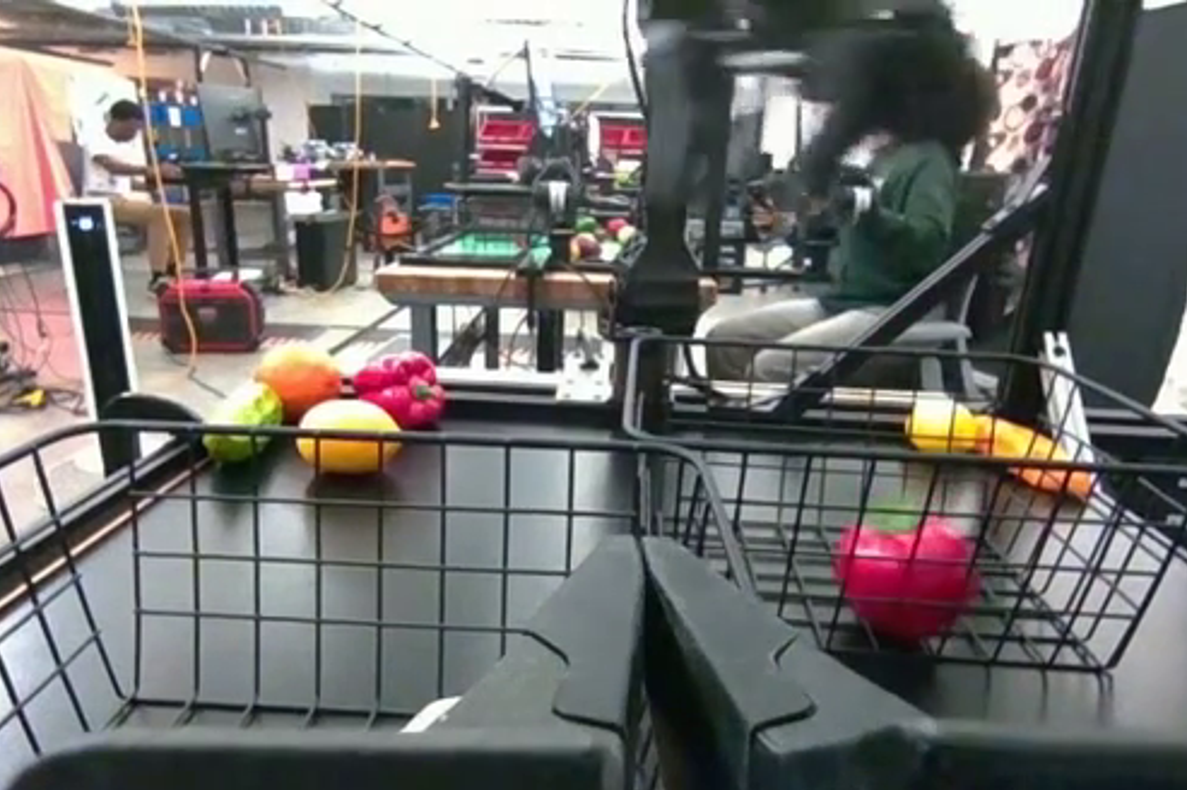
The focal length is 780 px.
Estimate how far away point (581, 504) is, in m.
0.58
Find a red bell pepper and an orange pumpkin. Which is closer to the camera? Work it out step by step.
Red bell pepper: at (904, 555), depth ≈ 41.1 cm
Orange pumpkin: at (299, 374), depth ≈ 72.2 cm
Depths: 41.1 < 72.2
Closer to the camera: red bell pepper
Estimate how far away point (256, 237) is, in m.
4.73
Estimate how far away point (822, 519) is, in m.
0.57
